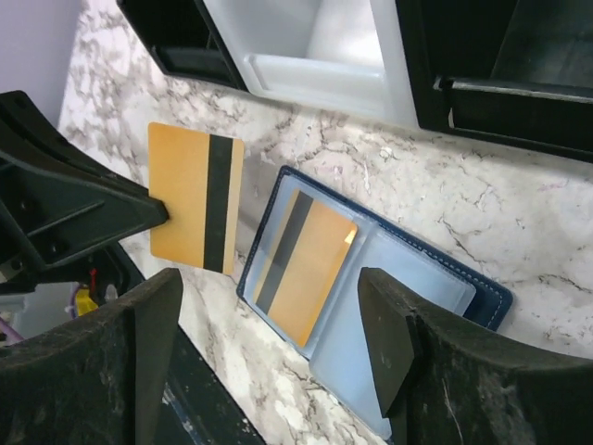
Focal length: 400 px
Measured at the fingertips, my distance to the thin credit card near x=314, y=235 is 10 centimeters.
